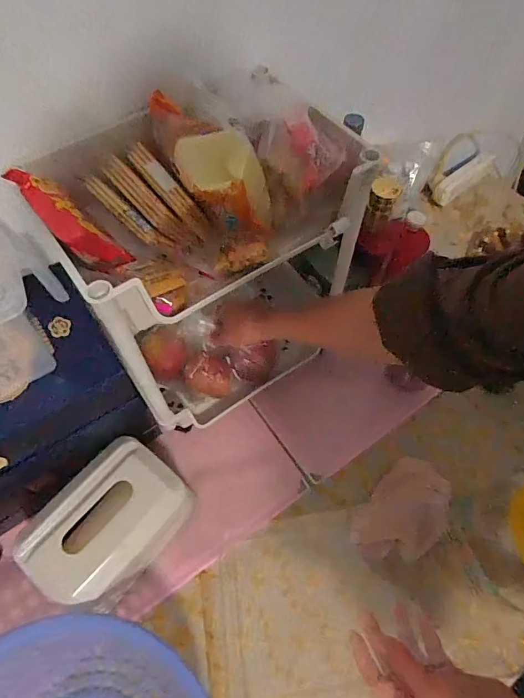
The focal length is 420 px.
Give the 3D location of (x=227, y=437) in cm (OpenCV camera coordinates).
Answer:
(-4.9, 12.7, 60.9)

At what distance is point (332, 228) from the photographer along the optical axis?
1.286 ft

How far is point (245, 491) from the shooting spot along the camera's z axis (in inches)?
22.76

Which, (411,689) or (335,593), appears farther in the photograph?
(335,593)

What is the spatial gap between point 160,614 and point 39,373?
328mm

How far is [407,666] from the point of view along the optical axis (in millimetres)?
347

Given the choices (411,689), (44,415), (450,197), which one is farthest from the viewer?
(450,197)

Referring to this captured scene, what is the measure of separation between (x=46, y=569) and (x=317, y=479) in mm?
341

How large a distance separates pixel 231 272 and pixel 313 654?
452 millimetres

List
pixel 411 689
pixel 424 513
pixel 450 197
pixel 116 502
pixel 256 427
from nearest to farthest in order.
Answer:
pixel 411 689, pixel 116 502, pixel 424 513, pixel 256 427, pixel 450 197

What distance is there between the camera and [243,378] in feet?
1.885

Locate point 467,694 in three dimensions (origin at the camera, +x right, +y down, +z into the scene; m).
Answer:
(0.158, 0.266, 0.325)

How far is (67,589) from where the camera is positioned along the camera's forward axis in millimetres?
440

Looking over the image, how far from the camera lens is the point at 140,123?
15.66 inches

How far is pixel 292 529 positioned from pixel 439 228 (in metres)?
0.647

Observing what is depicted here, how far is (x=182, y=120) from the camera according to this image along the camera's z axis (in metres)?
0.385

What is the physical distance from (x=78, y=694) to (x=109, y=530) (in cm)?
18.5

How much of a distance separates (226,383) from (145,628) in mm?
304

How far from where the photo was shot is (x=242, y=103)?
1.279ft

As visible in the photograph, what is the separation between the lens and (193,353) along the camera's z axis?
1.842ft

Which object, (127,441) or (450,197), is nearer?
(127,441)

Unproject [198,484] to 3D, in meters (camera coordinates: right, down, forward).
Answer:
(-0.088, 0.186, 0.578)

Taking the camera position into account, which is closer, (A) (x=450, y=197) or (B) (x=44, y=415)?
(B) (x=44, y=415)
